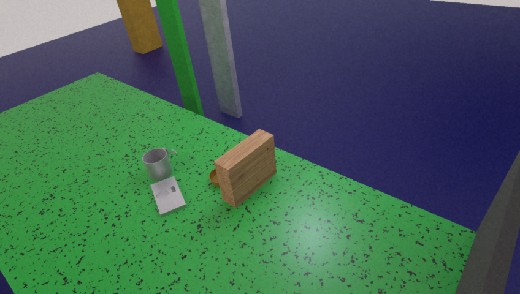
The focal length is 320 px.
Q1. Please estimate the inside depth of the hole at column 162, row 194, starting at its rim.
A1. 0.006 metres

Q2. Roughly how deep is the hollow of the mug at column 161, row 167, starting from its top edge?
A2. 0.072 metres

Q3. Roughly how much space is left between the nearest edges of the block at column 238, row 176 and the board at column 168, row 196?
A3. 0.104 metres

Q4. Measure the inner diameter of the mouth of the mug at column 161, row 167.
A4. 0.073 metres

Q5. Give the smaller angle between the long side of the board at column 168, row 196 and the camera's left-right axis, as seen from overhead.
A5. 63 degrees

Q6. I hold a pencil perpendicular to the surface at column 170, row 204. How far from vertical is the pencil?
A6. 0 degrees

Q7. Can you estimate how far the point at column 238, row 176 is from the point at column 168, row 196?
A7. 0.241 metres

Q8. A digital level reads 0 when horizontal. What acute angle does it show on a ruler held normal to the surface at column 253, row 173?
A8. 0 degrees

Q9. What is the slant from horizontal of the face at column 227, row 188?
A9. 90 degrees

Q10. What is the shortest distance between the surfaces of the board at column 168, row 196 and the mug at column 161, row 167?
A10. 0.017 metres

